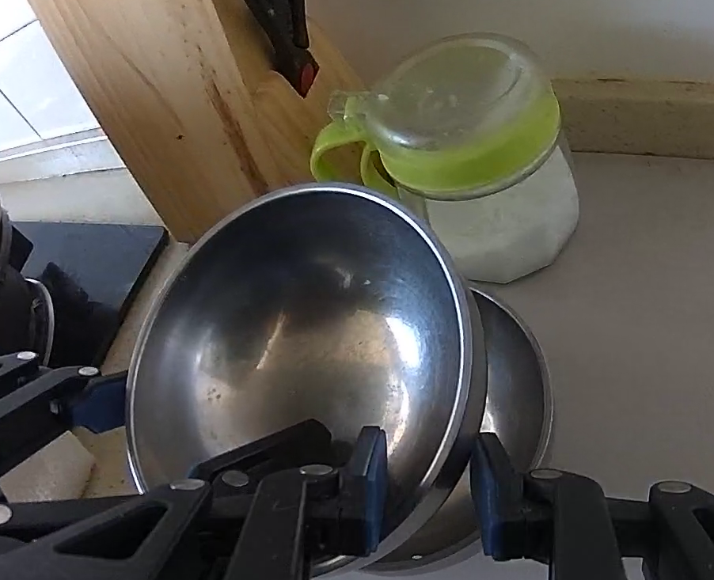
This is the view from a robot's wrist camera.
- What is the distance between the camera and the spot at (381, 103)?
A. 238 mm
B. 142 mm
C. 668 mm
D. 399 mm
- A. 238 mm
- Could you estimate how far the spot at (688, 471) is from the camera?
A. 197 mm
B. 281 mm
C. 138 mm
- A. 197 mm
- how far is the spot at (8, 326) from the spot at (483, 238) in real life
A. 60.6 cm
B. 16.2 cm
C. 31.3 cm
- C. 31.3 cm
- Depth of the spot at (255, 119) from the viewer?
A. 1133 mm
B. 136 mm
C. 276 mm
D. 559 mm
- C. 276 mm
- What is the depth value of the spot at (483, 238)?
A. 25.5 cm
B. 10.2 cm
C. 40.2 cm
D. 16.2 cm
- A. 25.5 cm
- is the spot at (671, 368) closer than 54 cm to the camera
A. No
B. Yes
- B. Yes
